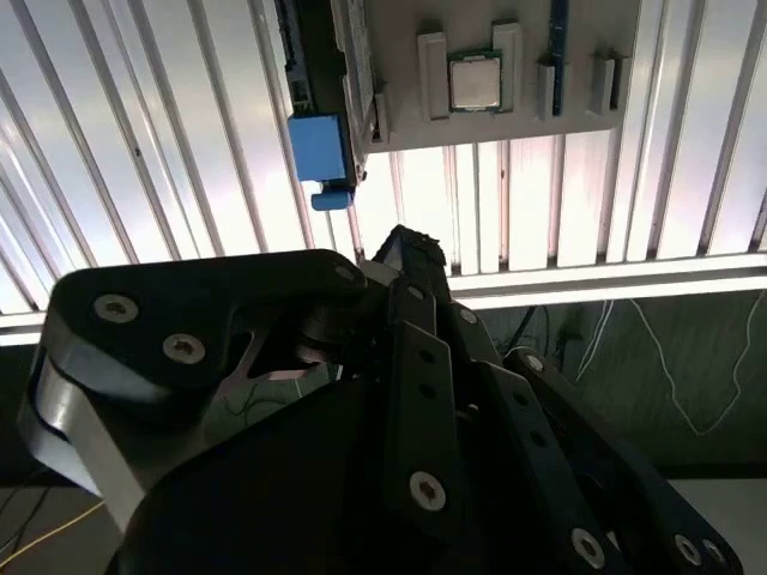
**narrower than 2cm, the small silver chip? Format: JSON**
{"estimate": false}

